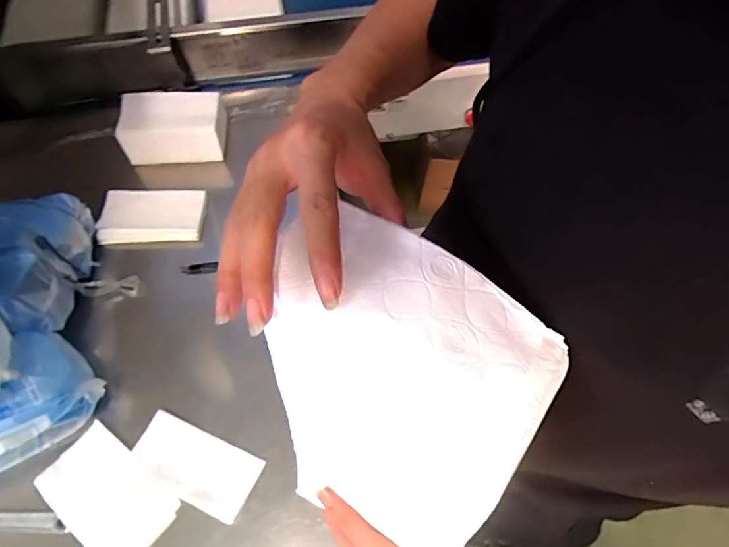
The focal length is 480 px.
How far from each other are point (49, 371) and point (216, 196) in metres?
0.417

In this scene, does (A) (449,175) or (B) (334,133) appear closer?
(B) (334,133)

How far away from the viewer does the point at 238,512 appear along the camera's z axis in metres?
0.576

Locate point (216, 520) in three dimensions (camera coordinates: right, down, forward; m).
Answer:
(-0.177, 0.295, 0.572)

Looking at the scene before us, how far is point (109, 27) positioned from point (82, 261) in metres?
1.142

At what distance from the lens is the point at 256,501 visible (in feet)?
1.912

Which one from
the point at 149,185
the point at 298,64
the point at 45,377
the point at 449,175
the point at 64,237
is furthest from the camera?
the point at 449,175

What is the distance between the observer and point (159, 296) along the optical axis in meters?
0.711

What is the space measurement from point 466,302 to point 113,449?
53.0cm

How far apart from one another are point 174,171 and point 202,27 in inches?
11.41

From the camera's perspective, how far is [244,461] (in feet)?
1.954

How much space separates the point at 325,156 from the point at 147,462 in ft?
1.641

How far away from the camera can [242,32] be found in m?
0.933

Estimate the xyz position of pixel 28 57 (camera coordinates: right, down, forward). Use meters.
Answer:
(-0.594, -0.382, 0.846)

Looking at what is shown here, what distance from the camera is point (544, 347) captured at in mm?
247

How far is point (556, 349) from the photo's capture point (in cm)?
24.9

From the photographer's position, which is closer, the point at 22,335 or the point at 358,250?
the point at 358,250

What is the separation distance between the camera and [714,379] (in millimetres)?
189

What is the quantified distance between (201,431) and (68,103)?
77.3cm

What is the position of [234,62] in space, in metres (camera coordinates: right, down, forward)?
(-0.269, -0.439, 0.995)

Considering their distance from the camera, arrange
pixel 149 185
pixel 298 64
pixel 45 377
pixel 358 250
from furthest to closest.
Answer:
1. pixel 298 64
2. pixel 149 185
3. pixel 45 377
4. pixel 358 250

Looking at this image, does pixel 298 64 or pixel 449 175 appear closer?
pixel 298 64

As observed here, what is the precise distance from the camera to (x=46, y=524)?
555 mm
